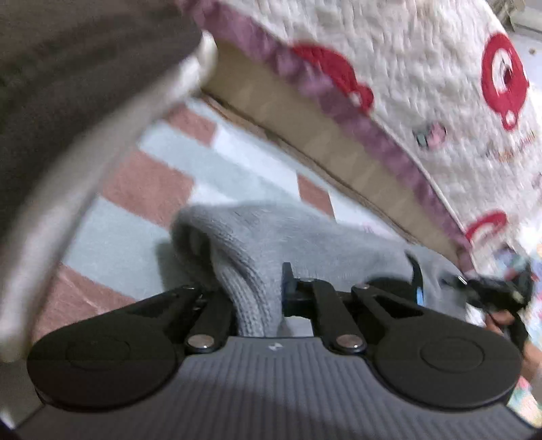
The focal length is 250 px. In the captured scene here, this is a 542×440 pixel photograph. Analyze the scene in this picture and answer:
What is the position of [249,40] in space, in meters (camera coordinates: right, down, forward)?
(-0.031, -0.232, 0.285)

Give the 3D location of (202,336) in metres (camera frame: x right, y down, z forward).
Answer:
(-0.019, 0.035, 0.063)

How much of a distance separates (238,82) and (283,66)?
0.250 ft

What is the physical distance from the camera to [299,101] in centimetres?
38.6

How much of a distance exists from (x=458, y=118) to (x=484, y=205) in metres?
0.307

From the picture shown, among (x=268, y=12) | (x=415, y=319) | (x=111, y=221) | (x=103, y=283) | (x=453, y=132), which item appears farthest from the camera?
(x=453, y=132)

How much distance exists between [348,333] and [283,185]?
27.9 centimetres

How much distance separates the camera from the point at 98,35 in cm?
8.1

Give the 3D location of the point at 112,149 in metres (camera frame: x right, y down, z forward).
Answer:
(-0.112, -0.044, 0.149)

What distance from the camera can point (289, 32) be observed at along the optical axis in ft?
0.987

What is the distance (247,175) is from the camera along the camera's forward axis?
0.297 metres

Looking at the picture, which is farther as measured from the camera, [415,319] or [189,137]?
[189,137]

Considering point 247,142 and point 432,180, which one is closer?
point 247,142

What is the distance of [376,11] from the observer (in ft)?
0.885

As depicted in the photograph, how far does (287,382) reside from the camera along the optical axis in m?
0.047

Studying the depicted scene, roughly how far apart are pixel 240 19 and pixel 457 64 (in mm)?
384

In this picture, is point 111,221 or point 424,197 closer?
point 111,221

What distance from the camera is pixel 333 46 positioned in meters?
0.313

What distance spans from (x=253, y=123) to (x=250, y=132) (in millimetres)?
41

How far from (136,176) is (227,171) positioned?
0.108 metres

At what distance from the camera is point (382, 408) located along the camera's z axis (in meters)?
0.037

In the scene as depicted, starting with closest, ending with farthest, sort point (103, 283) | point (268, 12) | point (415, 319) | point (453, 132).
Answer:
point (415, 319) → point (103, 283) → point (268, 12) → point (453, 132)

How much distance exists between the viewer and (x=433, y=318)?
6.4 cm
